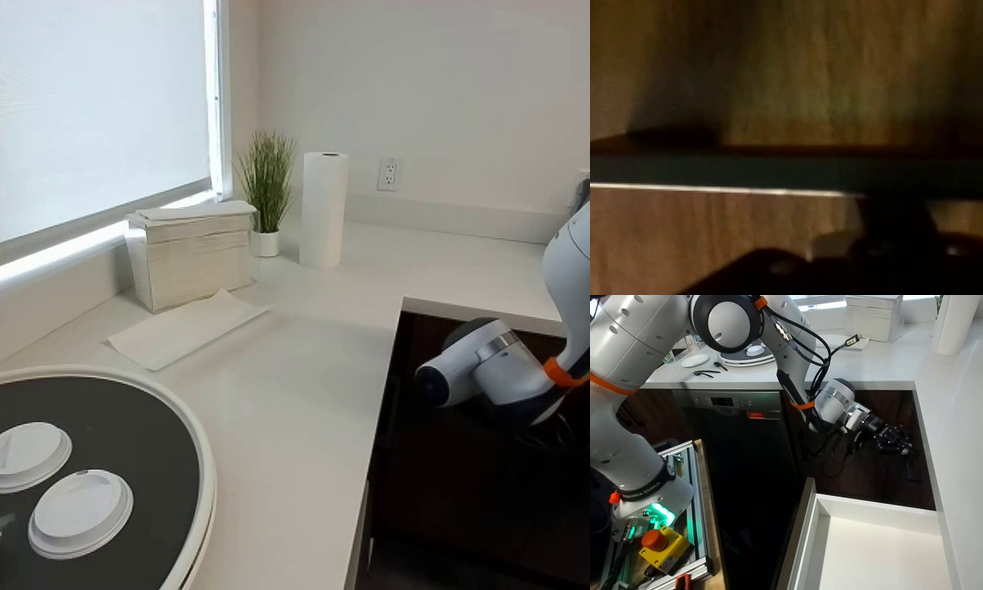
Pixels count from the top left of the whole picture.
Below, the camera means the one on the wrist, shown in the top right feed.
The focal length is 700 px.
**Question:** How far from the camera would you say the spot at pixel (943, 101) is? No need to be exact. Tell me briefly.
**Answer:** Looks like 18 centimetres.

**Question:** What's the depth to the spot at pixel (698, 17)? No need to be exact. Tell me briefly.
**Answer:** It's 21 centimetres away.

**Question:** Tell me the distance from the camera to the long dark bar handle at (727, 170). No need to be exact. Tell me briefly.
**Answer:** Roughly 16 centimetres.

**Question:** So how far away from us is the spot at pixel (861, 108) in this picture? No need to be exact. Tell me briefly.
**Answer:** That's 19 centimetres.

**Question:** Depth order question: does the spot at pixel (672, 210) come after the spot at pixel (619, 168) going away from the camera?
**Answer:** yes

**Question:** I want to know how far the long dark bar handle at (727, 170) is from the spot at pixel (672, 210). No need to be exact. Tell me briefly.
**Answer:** Straight line: 7 centimetres.

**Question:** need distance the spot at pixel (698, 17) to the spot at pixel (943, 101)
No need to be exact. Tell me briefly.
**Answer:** It comes to 8 centimetres.

